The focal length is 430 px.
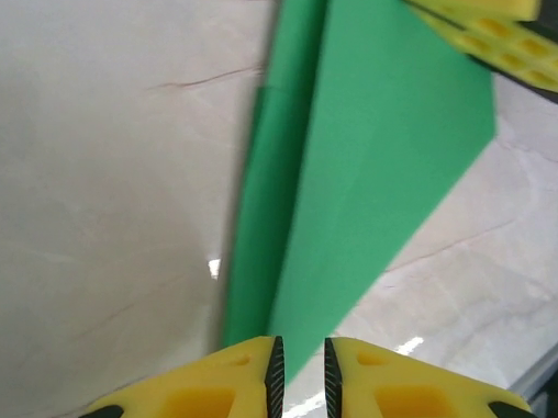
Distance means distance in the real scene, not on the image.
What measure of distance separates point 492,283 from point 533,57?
0.109m

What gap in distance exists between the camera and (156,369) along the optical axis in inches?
3.94

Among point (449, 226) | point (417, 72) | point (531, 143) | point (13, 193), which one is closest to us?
point (13, 193)

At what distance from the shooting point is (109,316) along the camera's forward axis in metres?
0.091

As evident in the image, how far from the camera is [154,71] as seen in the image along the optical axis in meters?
0.088

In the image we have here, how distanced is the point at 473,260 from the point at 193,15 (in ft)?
0.478

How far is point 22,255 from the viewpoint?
0.080 metres

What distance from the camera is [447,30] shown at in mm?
129

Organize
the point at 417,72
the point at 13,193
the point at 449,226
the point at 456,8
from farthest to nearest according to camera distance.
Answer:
the point at 449,226
the point at 417,72
the point at 456,8
the point at 13,193

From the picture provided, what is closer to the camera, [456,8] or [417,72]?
[456,8]

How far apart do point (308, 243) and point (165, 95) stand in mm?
54

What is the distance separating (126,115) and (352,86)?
61 millimetres

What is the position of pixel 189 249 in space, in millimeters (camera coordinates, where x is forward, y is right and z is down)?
(99, -20, 9)

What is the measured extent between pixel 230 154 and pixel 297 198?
0.023 meters

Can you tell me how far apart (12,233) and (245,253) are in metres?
0.049

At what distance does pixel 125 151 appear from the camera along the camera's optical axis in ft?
0.286

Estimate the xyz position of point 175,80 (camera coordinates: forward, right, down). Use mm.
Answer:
(90, -22, -27)

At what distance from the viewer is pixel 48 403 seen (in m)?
0.088

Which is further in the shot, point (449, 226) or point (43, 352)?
point (449, 226)

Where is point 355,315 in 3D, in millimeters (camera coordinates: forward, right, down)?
(137, 24, 34)

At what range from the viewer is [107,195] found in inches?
3.41

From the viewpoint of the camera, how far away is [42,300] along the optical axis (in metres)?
0.083

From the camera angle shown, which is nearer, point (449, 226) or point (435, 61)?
point (435, 61)
